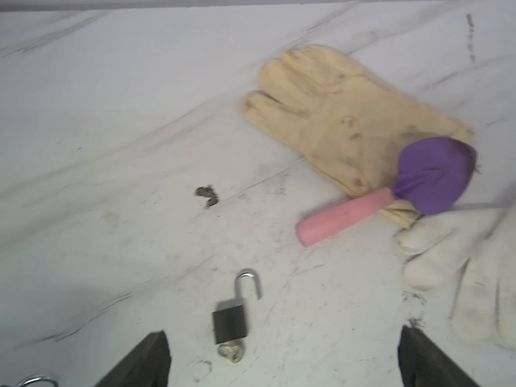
From the jaws, how far left or right is the padlock at (229, 319)?
A: left 49 millimeters B: right 49 millimeters
Answer:
A
How deep is the padlock at (229, 319) relative to the fingertips, in the gripper's pointing direction?
A: 130 millimeters B: 38 millimeters C: 70 millimeters
Answer:
A
